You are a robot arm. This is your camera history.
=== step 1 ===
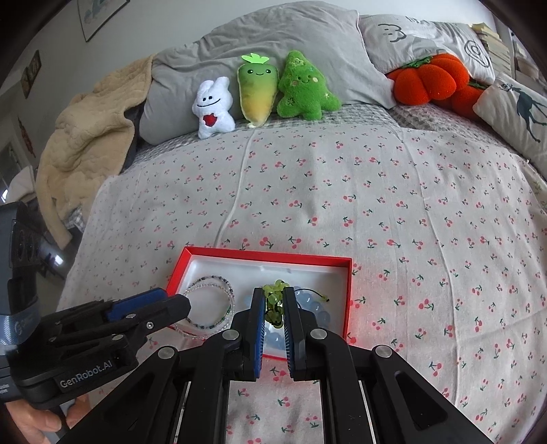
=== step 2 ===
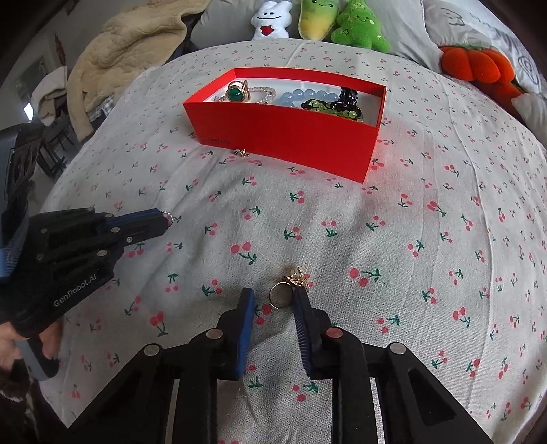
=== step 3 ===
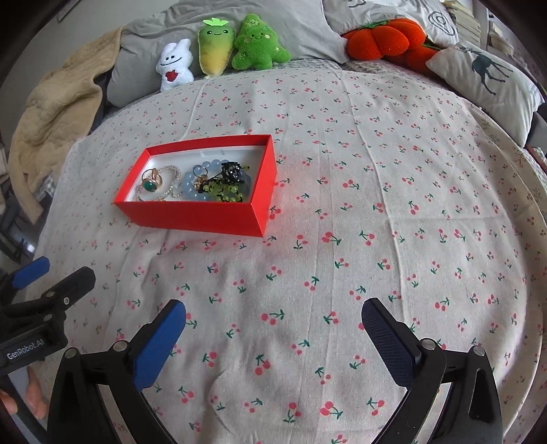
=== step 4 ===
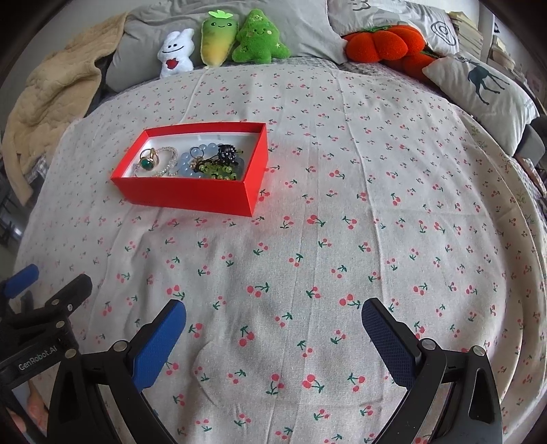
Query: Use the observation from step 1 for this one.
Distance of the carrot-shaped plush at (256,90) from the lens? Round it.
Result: 43 centimeters
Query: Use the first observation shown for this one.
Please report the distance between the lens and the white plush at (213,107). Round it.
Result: 47 centimeters
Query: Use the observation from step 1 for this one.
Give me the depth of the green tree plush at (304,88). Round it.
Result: 41 centimeters
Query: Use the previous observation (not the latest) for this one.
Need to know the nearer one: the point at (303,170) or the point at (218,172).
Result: the point at (218,172)
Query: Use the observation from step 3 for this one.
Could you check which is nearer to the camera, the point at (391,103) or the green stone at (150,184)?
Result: the green stone at (150,184)
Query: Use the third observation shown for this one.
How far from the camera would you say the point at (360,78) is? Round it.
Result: 33 centimeters
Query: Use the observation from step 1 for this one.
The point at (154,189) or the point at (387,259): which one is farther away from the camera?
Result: the point at (154,189)
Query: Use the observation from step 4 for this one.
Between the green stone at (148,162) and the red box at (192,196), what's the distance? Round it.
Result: 8 centimeters
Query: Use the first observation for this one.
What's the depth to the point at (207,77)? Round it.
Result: 49 centimeters
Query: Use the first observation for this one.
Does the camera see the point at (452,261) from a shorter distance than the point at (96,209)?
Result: yes
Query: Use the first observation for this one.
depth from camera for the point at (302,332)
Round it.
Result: 8 centimeters
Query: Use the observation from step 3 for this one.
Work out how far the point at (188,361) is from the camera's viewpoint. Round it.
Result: 15 centimeters
